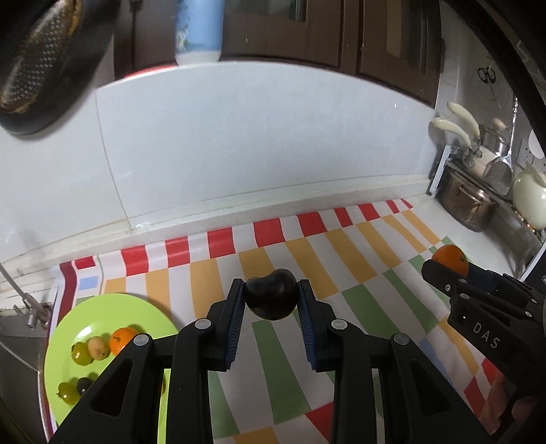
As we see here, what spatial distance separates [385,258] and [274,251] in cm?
17.7

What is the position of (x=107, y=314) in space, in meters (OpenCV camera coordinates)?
(-0.199, 0.101, 0.183)

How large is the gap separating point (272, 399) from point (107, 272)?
0.284 meters

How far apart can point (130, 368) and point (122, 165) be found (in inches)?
9.59

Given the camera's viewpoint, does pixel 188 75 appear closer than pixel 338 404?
No

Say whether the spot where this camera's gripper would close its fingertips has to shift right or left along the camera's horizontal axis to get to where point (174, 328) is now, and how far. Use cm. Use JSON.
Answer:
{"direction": "left", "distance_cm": 9.8}

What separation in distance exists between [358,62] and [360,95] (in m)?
0.113

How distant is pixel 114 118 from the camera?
0.164m

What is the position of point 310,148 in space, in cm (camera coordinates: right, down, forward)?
(6.1, -12.7, 29.7)

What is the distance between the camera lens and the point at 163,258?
27.3cm

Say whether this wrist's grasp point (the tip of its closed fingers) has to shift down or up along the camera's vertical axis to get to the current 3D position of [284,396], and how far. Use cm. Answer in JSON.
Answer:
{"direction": "down", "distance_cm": 12.0}

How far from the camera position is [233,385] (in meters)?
0.160

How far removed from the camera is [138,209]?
0.821 ft

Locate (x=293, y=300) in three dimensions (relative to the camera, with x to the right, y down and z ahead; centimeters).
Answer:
(1.2, 3.6, 10.8)

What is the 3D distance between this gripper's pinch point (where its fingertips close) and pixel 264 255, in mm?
165

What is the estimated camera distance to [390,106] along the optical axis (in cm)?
28.8

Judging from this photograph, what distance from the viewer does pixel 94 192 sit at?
204mm

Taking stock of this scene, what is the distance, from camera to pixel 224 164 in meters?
0.264

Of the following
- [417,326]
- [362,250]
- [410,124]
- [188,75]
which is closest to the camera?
[188,75]

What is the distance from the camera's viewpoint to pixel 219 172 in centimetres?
26.9

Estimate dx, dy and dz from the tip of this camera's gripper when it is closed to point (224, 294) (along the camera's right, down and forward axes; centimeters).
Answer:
(-5.6, 4.1, 11.2)

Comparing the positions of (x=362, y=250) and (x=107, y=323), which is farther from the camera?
(x=362, y=250)

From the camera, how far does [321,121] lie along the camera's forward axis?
10.73 inches

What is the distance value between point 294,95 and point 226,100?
3.56 inches

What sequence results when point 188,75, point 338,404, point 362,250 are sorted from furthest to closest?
point 362,250 > point 188,75 > point 338,404

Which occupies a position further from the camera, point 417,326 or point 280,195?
point 280,195

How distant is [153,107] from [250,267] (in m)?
0.239
